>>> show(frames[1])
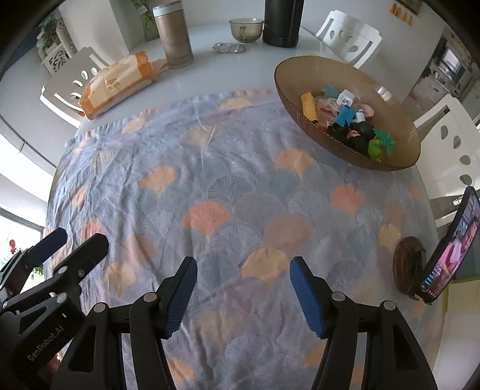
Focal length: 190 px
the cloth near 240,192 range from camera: 23.0 centimetres.
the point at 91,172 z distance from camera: 24.6 centimetres.
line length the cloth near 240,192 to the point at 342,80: 31.4 centimetres.
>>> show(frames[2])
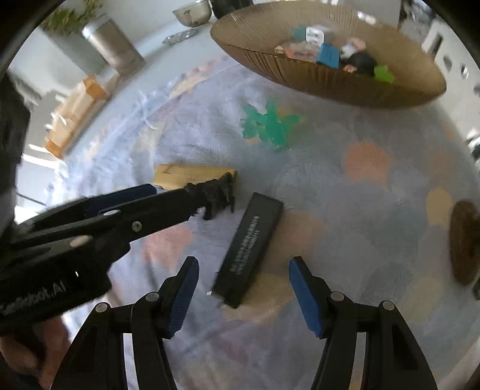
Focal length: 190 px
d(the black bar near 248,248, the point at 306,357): 9.7 centimetres.
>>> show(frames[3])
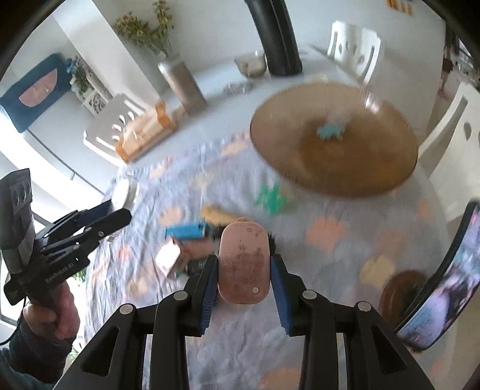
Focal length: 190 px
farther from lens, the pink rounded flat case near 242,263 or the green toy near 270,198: The green toy.
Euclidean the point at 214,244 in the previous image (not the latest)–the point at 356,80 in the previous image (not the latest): 15.1 centimetres.
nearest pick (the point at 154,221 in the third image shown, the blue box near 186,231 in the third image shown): The blue box near 186,231 in the third image shown.
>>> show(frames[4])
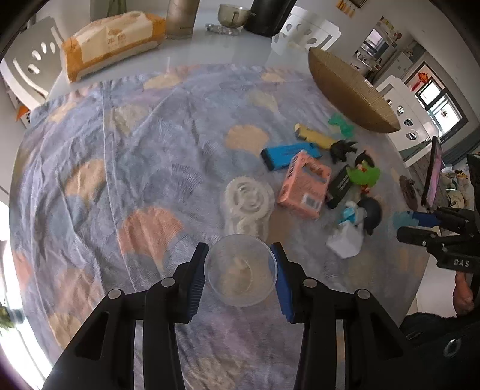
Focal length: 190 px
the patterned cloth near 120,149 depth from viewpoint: 14.6 centimetres.
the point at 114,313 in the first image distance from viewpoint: 6.2 centimetres.
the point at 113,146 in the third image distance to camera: 58.6 centimetres.
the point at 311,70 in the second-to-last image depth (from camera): 44.6 centimetres.
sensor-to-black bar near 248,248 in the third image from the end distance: 12.3 centimetres.
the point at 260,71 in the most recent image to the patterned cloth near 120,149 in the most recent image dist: 27.5 centimetres.
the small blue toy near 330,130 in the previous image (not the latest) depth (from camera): 28.4 centimetres.
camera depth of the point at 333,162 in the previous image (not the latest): 27.0 centimetres.
